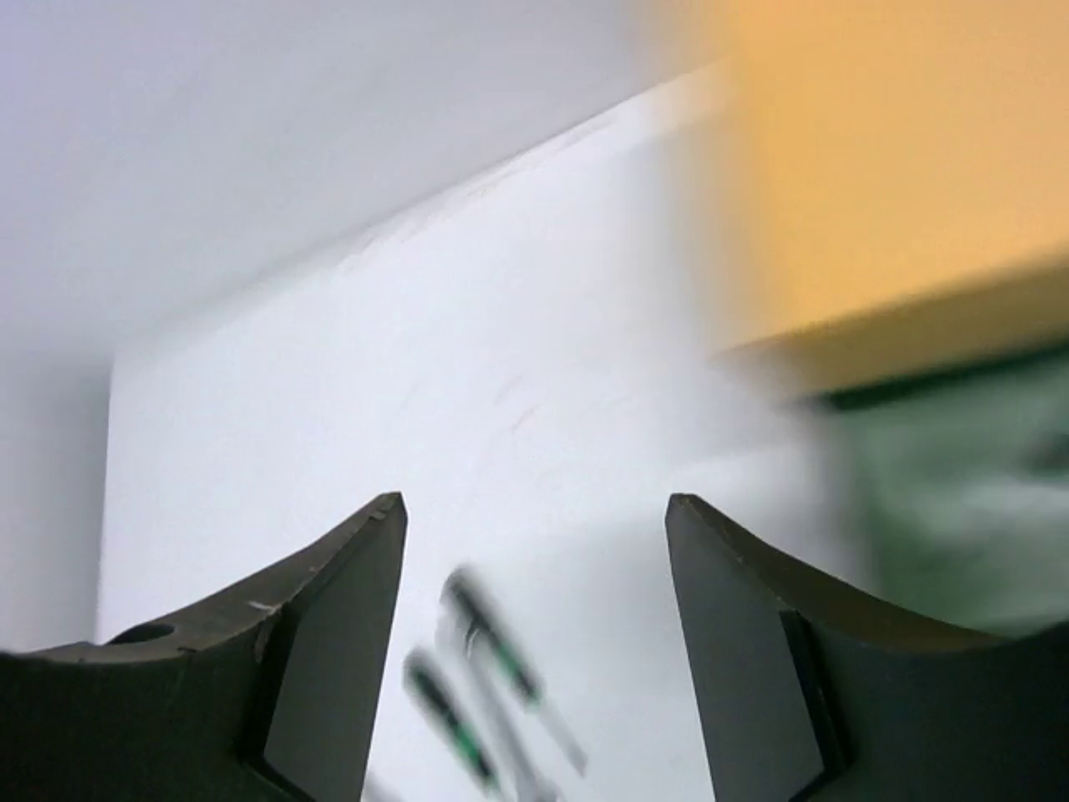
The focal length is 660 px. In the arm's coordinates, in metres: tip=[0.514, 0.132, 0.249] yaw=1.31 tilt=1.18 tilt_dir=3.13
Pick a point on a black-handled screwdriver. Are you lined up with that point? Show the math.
Black-handled screwdriver: pixel (461, 592)
Where the gripper would land, going straight down: (781, 552)
Offset right in the image ≈ -0.220 m
Offset up in the image ≈ -0.019 m
Image right, in the arm's axes = (cos(yaw), sin(yaw)) = (cos(1.31), sin(1.31)) = (0.258, 0.966)
Image up, in the arm's axes = (-sin(yaw), cos(yaw)) = (-0.966, 0.258)
Move = offset right × image right + offset up × image up = -0.220 × (0.258, 0.966) + (-0.019) × (-0.966, 0.258) = (-0.038, -0.217) m
Goal = tip + move = (0.514, 0.132) + (-0.038, -0.217) = (0.476, -0.085) m
Length of the move = √((-0.038)² + (-0.217)²) = 0.220 m
Lined up (within 0.02 m)? 0.220 ≥ 0.02, so no
